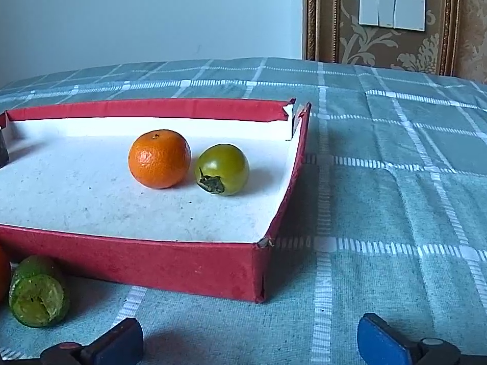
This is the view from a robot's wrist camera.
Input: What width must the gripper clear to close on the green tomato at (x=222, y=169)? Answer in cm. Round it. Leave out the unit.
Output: 3
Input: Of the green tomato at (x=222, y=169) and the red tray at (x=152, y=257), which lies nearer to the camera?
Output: red tray
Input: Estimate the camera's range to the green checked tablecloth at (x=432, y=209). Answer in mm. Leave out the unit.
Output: 231
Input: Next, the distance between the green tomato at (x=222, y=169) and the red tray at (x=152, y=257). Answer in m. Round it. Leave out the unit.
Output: 0.09
